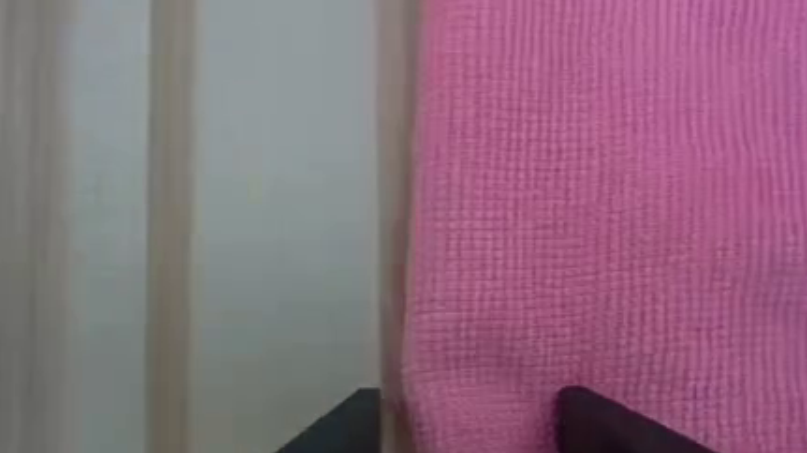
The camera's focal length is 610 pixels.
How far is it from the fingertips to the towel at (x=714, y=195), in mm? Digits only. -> 59
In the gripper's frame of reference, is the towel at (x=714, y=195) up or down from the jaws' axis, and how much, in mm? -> up 36
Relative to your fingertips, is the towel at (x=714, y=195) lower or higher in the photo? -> higher
